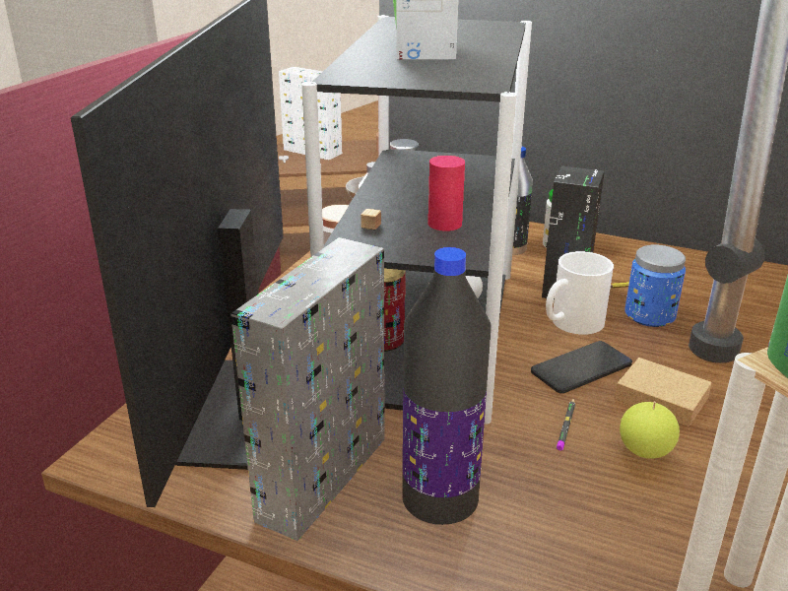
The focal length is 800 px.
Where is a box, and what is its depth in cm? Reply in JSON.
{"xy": [311, 382], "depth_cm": 81.1}
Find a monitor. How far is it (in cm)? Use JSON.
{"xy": [185, 232], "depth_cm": 79.9}
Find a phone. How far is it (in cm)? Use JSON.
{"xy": [580, 366], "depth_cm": 114.6}
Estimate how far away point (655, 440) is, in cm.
95.1
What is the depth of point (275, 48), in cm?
463.8
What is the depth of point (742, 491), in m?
0.938
